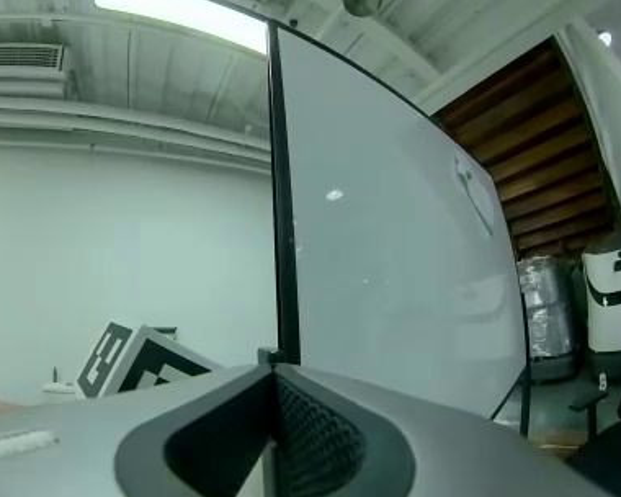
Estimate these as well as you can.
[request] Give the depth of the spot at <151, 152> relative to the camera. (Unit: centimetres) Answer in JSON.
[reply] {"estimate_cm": 174.1}
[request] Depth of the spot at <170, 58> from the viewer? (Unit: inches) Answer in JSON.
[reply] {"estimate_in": 49.8}
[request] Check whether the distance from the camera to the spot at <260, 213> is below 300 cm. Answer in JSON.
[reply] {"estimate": true}
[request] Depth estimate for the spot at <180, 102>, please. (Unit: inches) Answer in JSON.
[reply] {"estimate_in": 65.3}
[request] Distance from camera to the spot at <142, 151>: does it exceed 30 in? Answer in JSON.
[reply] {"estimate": true}
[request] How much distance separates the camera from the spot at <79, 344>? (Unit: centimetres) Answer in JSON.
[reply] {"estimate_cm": 117.4}
